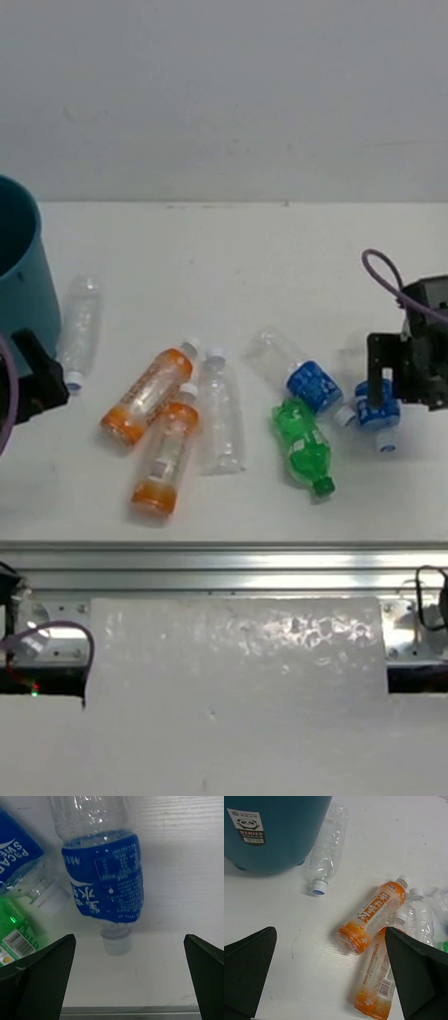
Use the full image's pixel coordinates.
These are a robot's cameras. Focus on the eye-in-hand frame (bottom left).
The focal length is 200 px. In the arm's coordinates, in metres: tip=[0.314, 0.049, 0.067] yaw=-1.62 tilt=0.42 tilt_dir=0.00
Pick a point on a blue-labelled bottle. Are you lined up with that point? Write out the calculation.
Blue-labelled bottle: pixel (106, 876)
Spot straight below the gripper: (129, 922)
Offset right in the image ≈ -0.016 m
Offset up in the image ≈ 0.042 m
Image right, in the arm's axes = (cos(yaw), sin(yaw)) = (cos(-1.62), sin(-1.62)) = (-0.049, -0.999)
Image up, in the arm's axes = (-sin(yaw), cos(yaw)) = (0.999, -0.049)
Move = offset right · image right + offset up · image up = -0.016 · (-0.049, -0.999) + 0.042 · (0.999, -0.049) = (0.043, 0.014) m
Goal = tip + move = (0.314, 0.049) + (0.043, 0.014) = (0.357, 0.063) m
Distance to move = √(0.043² + 0.014²) = 0.045 m
Lined up (within 0.02 m)? 0.045 ≥ 0.02, so no
